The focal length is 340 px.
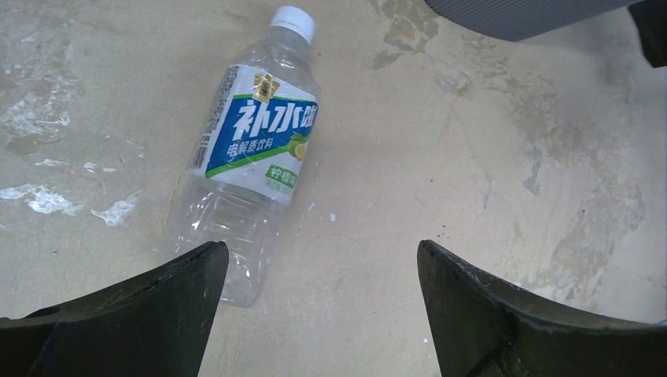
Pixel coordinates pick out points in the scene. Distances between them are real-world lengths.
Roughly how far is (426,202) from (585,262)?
0.298 metres

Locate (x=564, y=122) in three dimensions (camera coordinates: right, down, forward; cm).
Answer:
(29.4, -9.0, 43.6)

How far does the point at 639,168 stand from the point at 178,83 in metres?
0.651

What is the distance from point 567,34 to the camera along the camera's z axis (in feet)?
1.430

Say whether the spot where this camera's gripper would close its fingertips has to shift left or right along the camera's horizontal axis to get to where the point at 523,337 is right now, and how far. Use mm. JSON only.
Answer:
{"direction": "right", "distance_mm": 44}

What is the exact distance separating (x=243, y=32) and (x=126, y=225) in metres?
0.162

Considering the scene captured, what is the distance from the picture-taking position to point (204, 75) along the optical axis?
24.3 centimetres

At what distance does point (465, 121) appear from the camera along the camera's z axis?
0.358 meters

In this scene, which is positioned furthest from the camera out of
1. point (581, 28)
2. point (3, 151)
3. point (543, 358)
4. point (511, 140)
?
point (581, 28)

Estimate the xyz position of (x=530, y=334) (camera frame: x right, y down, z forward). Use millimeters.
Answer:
(37, 27, 64)

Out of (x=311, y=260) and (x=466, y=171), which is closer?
(x=311, y=260)

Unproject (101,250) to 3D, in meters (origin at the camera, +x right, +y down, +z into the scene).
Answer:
(-0.153, 0.038, 0.218)

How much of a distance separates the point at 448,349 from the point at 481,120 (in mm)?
315

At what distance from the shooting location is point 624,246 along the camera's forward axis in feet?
1.670

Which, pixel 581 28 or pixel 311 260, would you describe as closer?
pixel 311 260

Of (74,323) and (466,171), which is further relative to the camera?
(466,171)

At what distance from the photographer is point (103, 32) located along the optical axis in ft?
0.708

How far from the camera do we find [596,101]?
46.9 centimetres

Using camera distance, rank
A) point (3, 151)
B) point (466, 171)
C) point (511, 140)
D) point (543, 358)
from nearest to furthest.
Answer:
point (543, 358)
point (3, 151)
point (466, 171)
point (511, 140)

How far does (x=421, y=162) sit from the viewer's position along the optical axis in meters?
0.333

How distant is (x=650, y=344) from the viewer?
0.142ft

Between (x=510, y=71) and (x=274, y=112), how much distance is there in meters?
0.317

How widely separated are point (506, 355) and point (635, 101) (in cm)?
63.8

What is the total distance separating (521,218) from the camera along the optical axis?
0.401 meters

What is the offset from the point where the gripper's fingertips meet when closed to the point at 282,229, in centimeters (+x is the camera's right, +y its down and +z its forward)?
(-3.7, 0.6, 12.3)

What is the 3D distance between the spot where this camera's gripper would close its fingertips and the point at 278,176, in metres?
0.069

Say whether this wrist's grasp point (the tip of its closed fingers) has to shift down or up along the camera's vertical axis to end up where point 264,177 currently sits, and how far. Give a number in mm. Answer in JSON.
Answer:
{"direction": "up", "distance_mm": 32}
